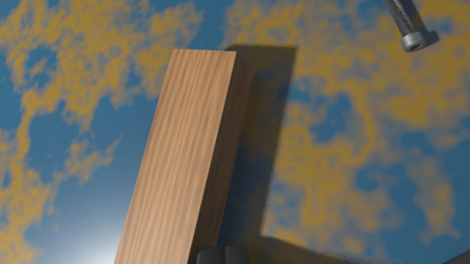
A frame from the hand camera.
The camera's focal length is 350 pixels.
Aligning with the block at pixel [186, 166]. Lateral correction? Vertical correction?
Left by 1 centimeter, up by 3 centimeters.

State the distance between the gripper fingertips and the bolt.
11 centimeters.

In this wrist-cam shot, is pixel [132, 182] on the left or the right side of the fingers?
Left.

